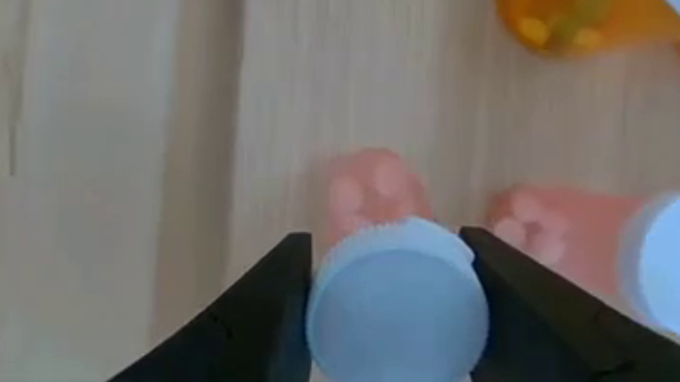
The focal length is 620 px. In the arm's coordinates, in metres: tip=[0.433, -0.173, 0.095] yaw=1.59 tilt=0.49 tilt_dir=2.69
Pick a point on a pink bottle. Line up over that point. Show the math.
Pink bottle: pixel (382, 282)
Spot straight below the gripper: (379, 257)
Error right in the picture ~ -0.008 m
Error up in the picture ~ -0.001 m
Picture right, in the arm's axes = (cos(yaw), sin(yaw)) = (cos(1.59), sin(1.59)) = (-0.019, 1.000)
Picture up, in the arm's axes = (-sin(yaw), cos(yaw)) = (-1.000, -0.019)
Move = error right * picture right + error up * picture up = -0.008 * (-0.019, 1.000) + (-0.001) * (-1.000, -0.019) = (0.001, -0.008) m
New position = tip + move = (0.433, -0.173) + (0.001, -0.008) = (0.434, -0.181) m
Distance to move = sqrt(0.001**2 + (-0.008)**2) = 0.008 m
Already lined up (within 0.02 m)? 0.008 < 0.02, so yes
